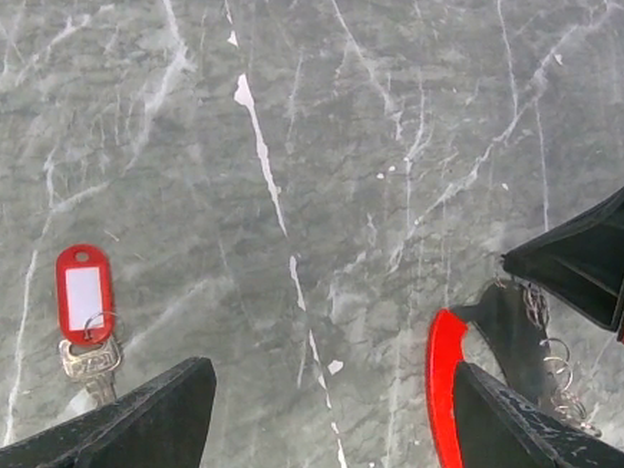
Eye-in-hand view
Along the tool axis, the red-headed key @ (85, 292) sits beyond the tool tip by 0.085 m.
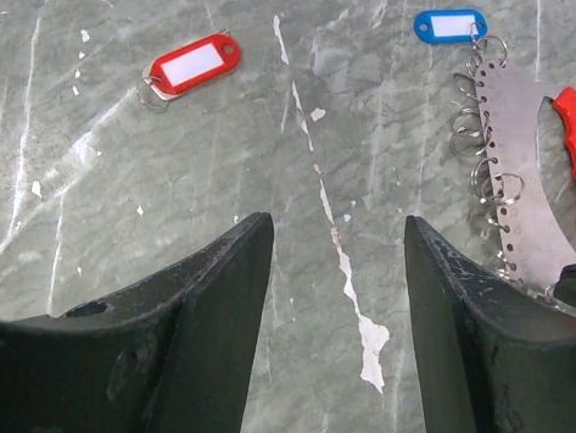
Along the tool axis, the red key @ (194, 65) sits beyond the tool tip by 0.123 m.
